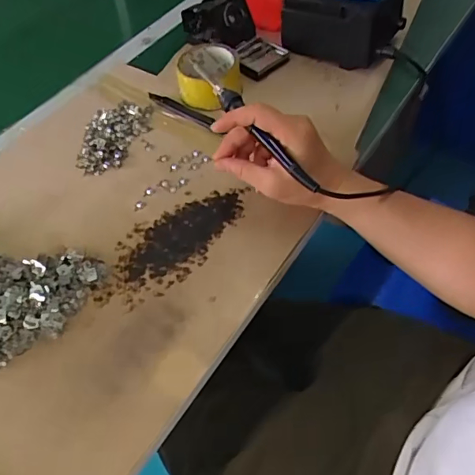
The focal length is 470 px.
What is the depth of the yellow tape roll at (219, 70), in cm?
65.0
